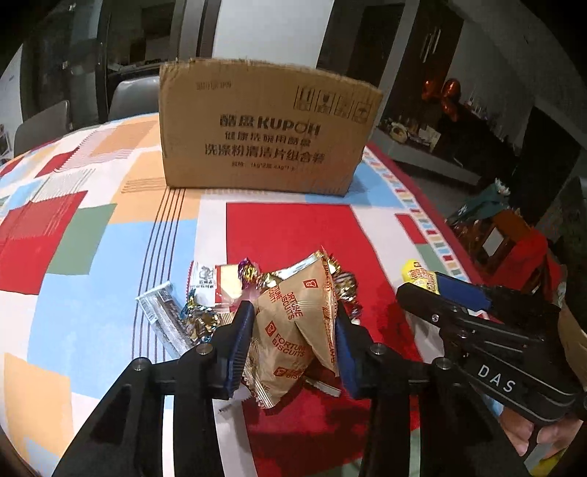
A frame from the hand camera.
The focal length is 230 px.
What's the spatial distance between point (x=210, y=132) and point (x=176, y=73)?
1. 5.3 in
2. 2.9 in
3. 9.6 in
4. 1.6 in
2
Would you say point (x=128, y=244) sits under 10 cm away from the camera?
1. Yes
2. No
2
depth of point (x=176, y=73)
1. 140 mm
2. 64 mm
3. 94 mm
1
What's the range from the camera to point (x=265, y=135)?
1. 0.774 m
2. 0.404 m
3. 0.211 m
3
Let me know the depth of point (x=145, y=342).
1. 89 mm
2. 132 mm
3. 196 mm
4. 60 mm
2
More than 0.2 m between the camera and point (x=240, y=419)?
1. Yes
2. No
2
